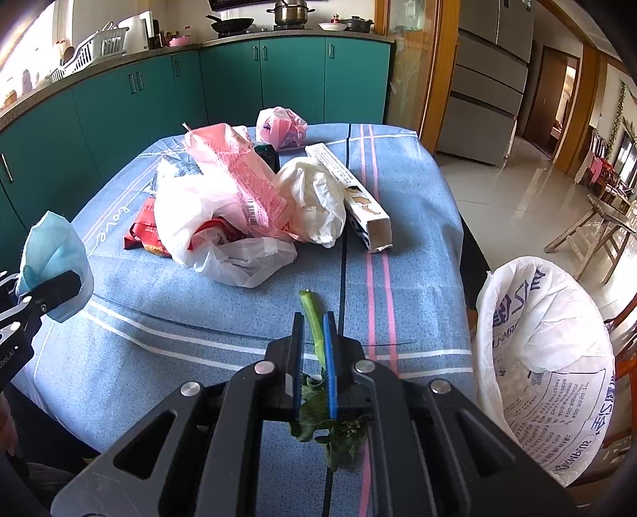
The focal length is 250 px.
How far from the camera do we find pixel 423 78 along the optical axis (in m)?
0.88

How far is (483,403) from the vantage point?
0.12 metres

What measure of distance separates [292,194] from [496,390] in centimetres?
21.8

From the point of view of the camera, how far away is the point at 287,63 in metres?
1.22

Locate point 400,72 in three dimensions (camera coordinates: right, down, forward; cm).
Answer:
(52.2, -113.8, 112.3)

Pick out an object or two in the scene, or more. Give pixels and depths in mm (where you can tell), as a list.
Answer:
- small pink bag (281, 127): 298 mm
- table (159, 338): 146 mm
- long carton (354, 195): 195 mm
- white trash bag (546, 358)

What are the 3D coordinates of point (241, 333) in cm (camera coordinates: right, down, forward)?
(-5.0, 5.1, 15.4)

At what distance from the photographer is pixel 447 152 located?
1.50 metres

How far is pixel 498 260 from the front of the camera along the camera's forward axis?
34.71 inches

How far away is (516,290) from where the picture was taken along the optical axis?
0.22m

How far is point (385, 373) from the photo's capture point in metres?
0.07

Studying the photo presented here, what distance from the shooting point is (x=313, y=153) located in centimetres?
24.4

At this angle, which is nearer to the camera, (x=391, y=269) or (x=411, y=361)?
(x=411, y=361)

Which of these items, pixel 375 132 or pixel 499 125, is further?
pixel 499 125

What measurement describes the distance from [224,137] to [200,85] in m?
1.70

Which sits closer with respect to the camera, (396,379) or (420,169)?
(396,379)

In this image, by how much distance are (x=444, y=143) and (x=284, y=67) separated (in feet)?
4.01

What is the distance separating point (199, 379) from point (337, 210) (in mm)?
153
